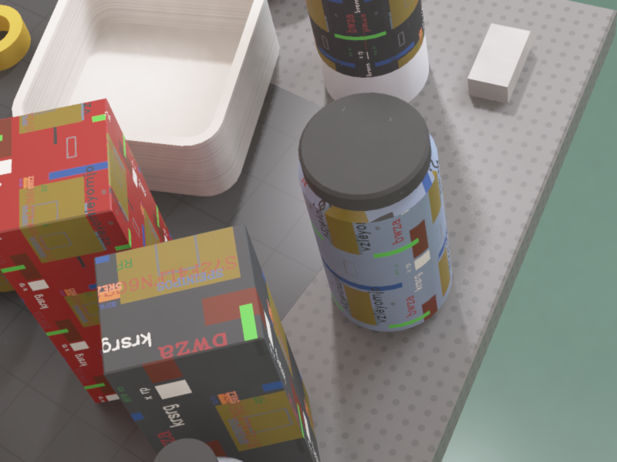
How far does the camera sit from the bin seen at (163, 81)?
approx. 92.9 centimeters

Looking at this photo, what's the depth of the jar seen at (376, 209)?
approx. 67.8 centimeters

The box seen at (70, 222) and the block seen at (499, 63): which one is nearer to the camera?
the box

Need to know the nearer one: point (145, 207) or point (13, 34).
point (145, 207)

As seen in the photo, which lies farther from the camera: point (128, 77) or point (59, 280)?
point (128, 77)

